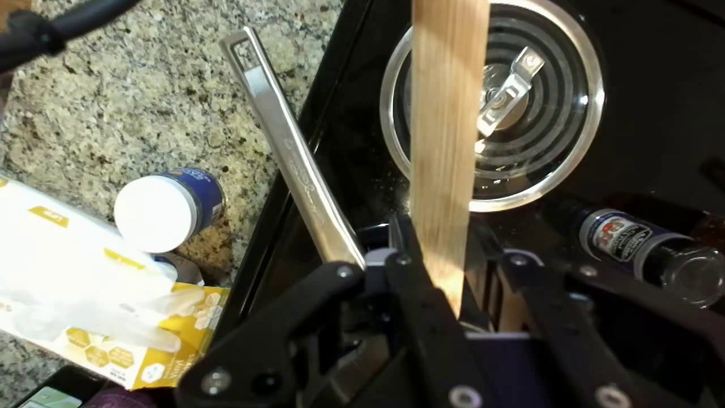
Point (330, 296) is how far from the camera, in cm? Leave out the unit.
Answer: 11.5
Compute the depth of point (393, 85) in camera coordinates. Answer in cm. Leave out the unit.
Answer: 34.1
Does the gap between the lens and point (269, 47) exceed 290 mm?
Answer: Yep.
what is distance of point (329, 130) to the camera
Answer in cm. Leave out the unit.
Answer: 36.1
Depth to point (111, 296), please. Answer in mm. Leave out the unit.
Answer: 388
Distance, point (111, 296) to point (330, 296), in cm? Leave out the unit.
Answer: 36.1
